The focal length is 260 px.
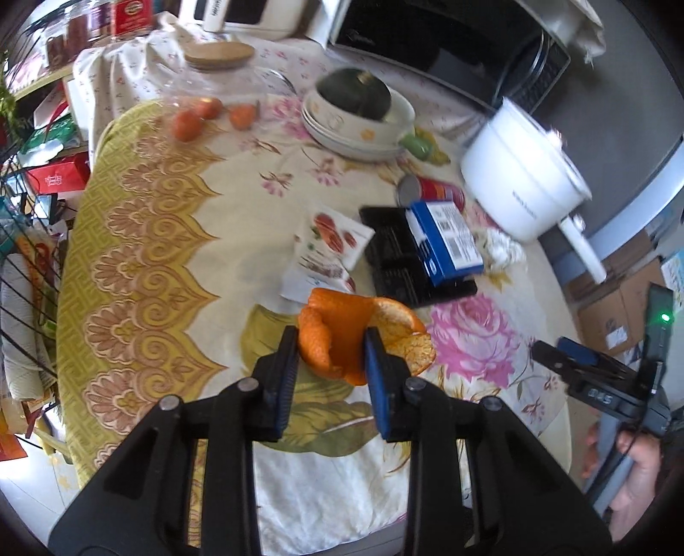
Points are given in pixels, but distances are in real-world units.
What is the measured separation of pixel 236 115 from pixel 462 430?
377 mm

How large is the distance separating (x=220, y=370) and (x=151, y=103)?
40.9 centimetres

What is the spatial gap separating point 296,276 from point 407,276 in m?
0.12

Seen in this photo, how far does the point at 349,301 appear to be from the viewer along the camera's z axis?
11.9 centimetres

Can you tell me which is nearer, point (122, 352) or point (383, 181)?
point (122, 352)

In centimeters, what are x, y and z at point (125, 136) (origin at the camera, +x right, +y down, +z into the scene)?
(-28.5, -18.6, 24.5)

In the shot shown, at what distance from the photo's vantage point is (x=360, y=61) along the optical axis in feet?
1.12

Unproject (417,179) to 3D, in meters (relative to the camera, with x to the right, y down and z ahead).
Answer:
(0.101, -0.105, 0.281)

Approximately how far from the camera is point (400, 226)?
0.949 feet

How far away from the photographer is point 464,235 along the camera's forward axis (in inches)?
9.78

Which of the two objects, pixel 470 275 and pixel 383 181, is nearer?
pixel 470 275

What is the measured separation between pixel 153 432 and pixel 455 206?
0.31 m

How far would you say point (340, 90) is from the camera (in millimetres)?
270

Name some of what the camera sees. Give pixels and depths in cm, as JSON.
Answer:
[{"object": "blue box", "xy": [445, 242], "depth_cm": 24.2}, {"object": "curled orange peel", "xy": [338, 338], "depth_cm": 11.1}, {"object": "black plastic tray", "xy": [398, 265], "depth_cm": 26.9}, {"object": "red can", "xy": [432, 195], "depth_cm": 28.2}, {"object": "white snack wrapper", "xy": [325, 252], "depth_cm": 25.0}, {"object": "dark squash", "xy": [357, 101], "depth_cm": 27.3}]

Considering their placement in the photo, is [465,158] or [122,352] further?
[465,158]

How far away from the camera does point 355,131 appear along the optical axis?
0.29 meters

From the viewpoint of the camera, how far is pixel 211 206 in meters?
0.24

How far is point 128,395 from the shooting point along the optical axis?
142mm
